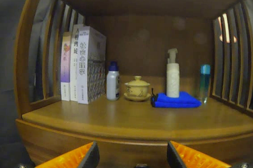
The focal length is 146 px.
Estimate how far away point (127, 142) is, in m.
0.214
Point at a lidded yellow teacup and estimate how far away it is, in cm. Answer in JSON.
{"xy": [137, 88], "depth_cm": 44.2}
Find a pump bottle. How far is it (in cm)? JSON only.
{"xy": [172, 74], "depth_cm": 46.3}
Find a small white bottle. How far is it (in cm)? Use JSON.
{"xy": [113, 81], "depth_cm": 44.3}
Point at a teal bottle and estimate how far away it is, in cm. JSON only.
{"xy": [204, 82], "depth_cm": 44.6}
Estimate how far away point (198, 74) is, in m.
0.537
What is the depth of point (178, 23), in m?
0.520
